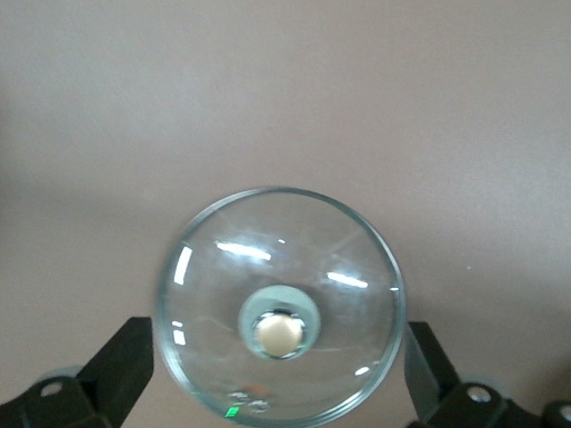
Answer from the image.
Side to side, the width of the lid is about 240 millimeters.
From the viewpoint of this photo, the lid is 414 millimeters away.
